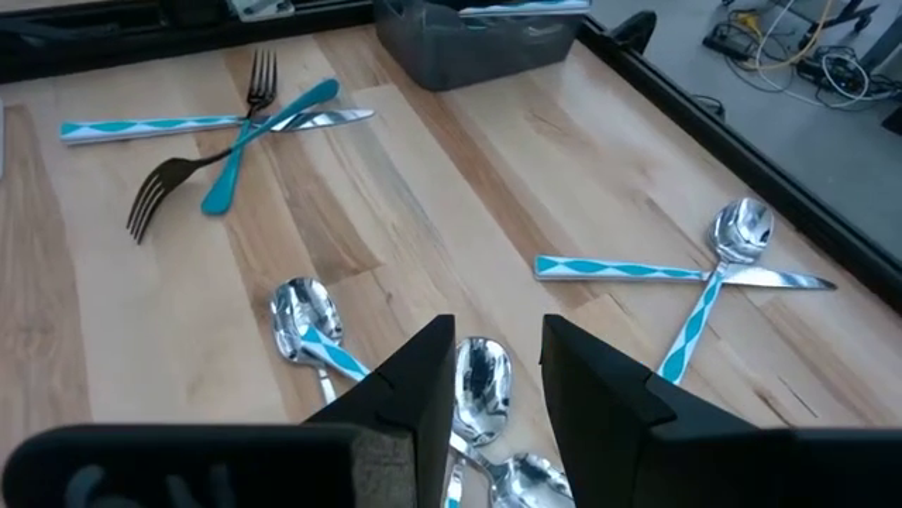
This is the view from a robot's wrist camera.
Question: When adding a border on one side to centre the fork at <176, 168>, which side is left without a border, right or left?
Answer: right

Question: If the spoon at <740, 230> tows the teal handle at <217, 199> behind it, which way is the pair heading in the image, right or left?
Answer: right

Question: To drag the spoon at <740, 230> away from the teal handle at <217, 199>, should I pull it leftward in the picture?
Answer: no

